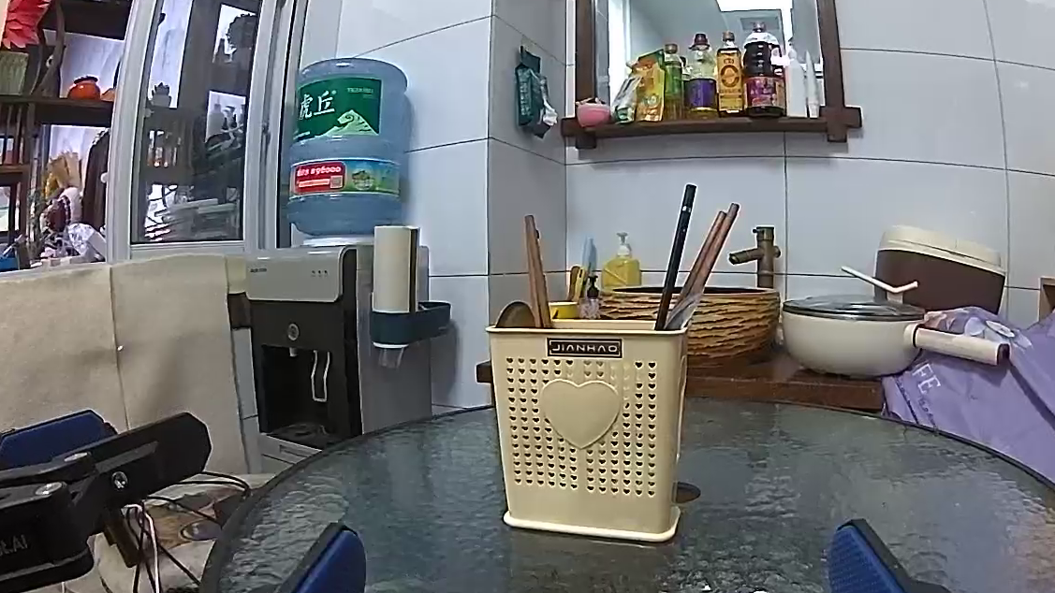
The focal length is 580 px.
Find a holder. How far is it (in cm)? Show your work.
Pixel: (593, 433)
Edge pixels: (499, 431), (680, 431)
Size in pixels = 680 - 499 = 181 px
Real size ≈ 13.3 cm
Distance = focal length × real size / size in pixels = 580 × 13.3 / 181 = 42.6 cm
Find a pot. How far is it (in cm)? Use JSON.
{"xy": [841, 330], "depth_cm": 93.3}
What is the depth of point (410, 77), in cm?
121.1
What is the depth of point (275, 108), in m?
1.162
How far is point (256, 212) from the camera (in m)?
1.168
